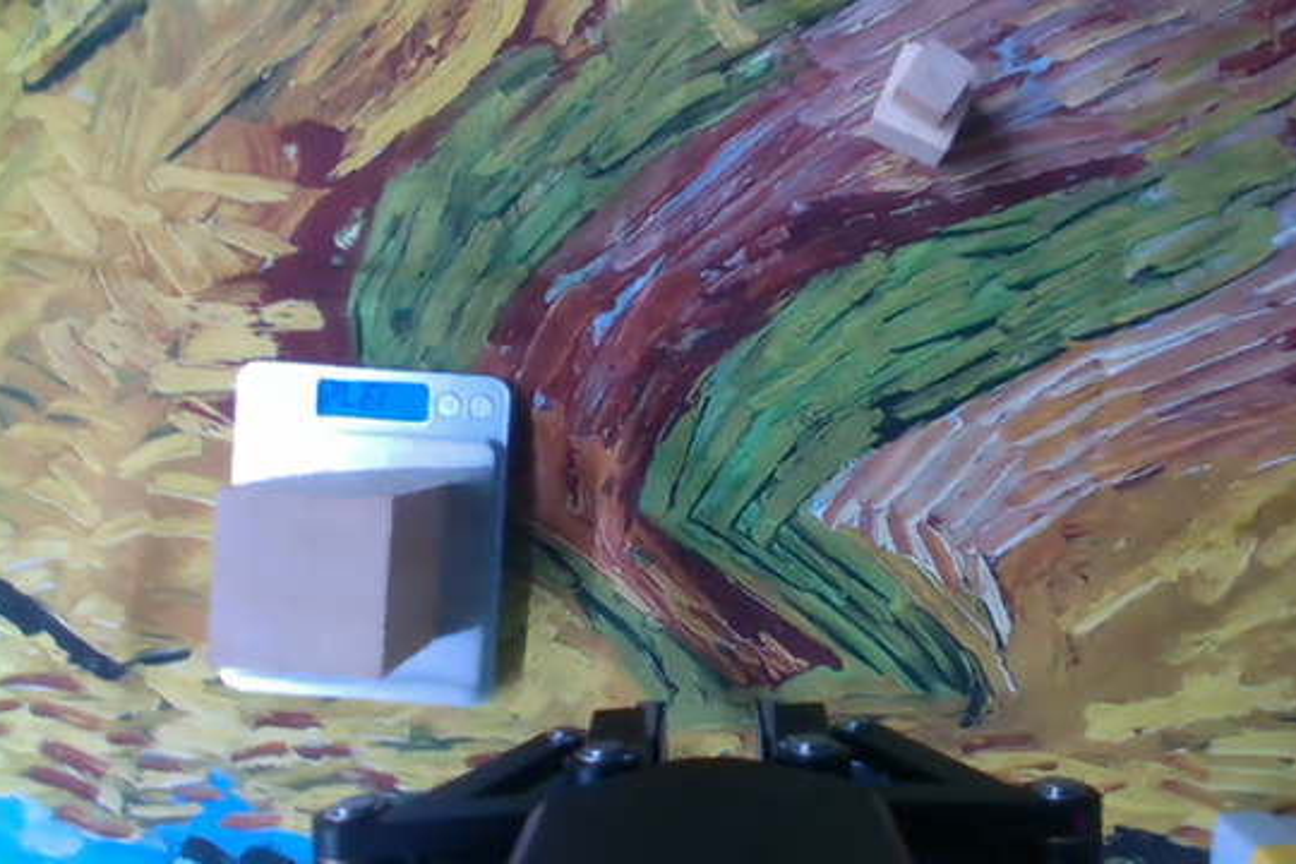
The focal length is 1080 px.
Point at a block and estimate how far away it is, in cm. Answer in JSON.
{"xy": [327, 538], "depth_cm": 34.6}
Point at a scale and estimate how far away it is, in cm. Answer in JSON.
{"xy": [327, 418], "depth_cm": 41.1}
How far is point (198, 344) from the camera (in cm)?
42.3
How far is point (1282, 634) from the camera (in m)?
0.41
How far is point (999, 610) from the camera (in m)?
0.41
